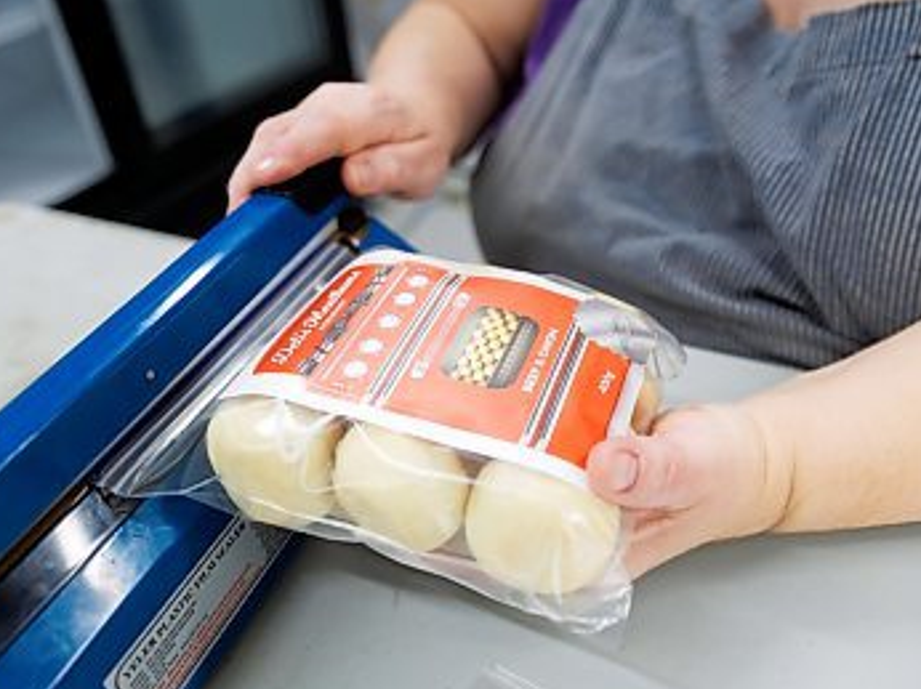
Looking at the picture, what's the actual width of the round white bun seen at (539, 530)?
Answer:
I'd put it at 0.067 m.
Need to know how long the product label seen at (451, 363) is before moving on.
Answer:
Probably 0.171 m.
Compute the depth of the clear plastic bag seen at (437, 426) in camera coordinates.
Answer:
It's roughly 0.479 m from the lens.
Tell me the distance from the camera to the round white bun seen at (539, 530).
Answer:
I'd estimate 0.465 m.
